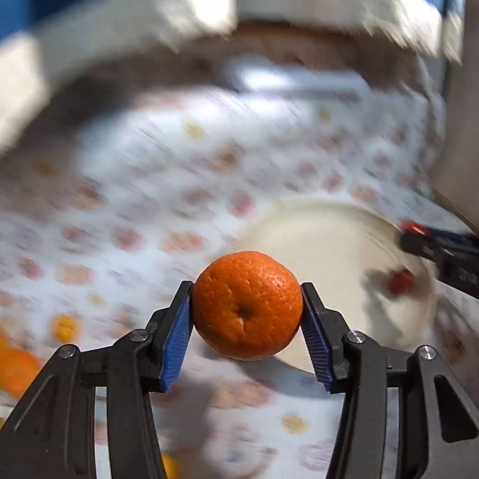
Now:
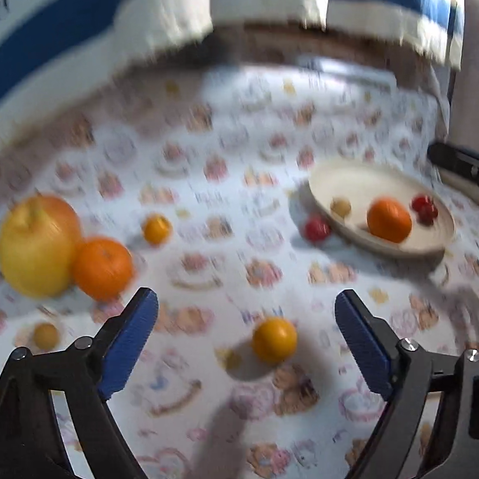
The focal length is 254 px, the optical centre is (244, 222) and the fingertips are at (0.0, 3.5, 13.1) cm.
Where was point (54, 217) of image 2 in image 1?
out of view
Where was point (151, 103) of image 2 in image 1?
[31, 190]
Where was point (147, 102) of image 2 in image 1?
[28, 191]
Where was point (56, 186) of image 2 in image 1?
out of view
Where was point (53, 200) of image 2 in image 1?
out of view
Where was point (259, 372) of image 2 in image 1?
out of view
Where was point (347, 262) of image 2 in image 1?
[262, 380]
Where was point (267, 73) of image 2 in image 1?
[159, 118]
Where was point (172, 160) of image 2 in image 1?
[77, 241]
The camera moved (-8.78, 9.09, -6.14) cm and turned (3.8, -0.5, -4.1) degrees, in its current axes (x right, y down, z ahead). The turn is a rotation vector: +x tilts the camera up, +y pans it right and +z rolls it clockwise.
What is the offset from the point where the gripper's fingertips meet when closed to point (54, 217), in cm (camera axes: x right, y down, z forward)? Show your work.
In image 1: out of view, so can't triangulate
Depth ≈ 15.4 cm
Right of the camera ≈ -14.6 cm
Down from the camera ≈ -0.4 cm
Offset = (right, down, depth) - fingertips = (-14.6, -0.4, 15.4) - (0.0, 3.5, 13.1) = (-14.6, -3.9, 2.3) cm
Would the fingertips close on that exact spot? no
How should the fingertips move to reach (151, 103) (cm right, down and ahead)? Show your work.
In image 1: (31, 190)
Lens distortion: too large to triangulate
Depth ≈ 22.6 cm
Right of the camera ≈ -9.6 cm
Down from the camera ≈ -12.1 cm
Offset = (right, down, depth) - fingertips = (-9.6, -12.1, 22.6) - (0.0, 3.5, 13.1) = (-9.6, -15.6, 9.5) cm
Would the fingertips close on that exact spot? no
